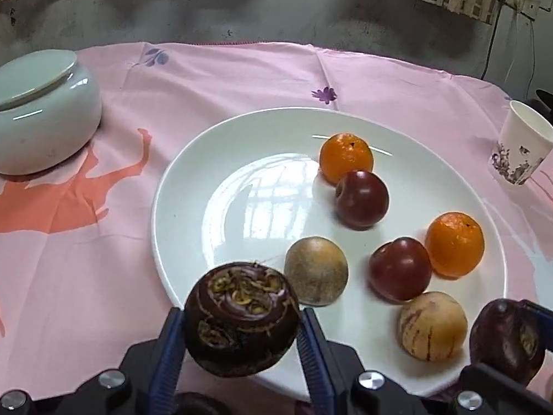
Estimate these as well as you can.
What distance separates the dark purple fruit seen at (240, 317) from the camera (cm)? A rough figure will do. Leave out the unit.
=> 11
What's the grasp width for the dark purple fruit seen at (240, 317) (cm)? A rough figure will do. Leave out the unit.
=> 4
